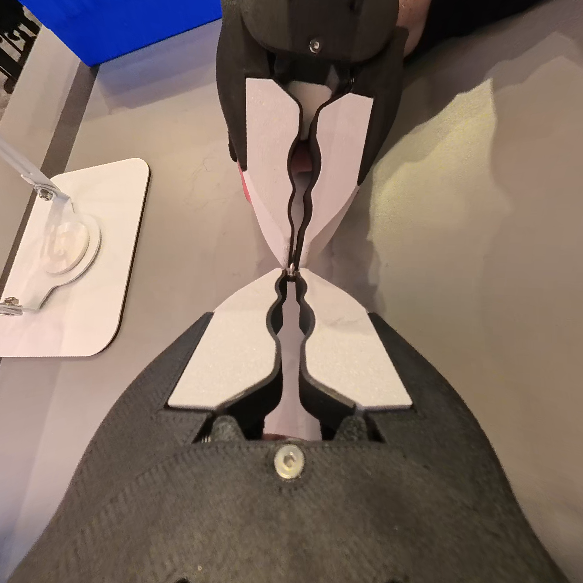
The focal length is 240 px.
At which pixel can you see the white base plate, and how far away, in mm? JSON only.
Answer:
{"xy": [104, 252], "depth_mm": 258}

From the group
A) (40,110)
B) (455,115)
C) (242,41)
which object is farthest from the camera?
(40,110)

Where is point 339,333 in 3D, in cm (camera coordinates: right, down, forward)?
(1.7, 1.4, 8.5)

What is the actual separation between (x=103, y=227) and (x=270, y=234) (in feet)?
0.783

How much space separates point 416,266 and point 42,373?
353mm

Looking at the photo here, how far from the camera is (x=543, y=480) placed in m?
0.134

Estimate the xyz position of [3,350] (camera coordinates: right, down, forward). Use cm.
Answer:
(-29.7, 6.1, 25.3)

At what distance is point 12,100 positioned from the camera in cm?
41.4

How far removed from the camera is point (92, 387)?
219 millimetres

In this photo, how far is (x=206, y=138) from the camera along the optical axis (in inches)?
10.84

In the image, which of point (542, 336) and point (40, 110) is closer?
point (542, 336)

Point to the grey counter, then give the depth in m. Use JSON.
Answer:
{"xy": [473, 220], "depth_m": 0.182}

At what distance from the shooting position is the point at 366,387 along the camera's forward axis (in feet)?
0.221

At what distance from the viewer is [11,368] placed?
0.815 feet

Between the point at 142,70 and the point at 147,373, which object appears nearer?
the point at 147,373

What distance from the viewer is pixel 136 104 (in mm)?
325

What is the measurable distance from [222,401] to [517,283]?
200 mm

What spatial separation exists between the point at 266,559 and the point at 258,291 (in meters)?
0.081

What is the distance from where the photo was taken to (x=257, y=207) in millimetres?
133
